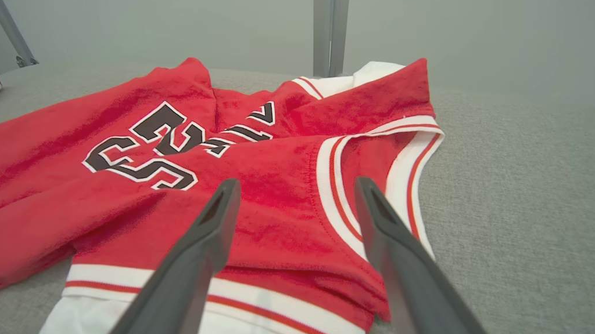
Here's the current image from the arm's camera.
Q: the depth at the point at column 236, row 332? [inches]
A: approx. 5 in
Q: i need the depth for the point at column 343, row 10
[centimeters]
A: approx. 60 cm
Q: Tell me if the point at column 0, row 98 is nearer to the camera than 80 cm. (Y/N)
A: Y
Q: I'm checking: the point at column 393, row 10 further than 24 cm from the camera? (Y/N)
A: Y
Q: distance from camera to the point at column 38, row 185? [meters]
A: approx. 0.21 m
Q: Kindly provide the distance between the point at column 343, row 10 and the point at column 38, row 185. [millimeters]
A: approx. 603 mm
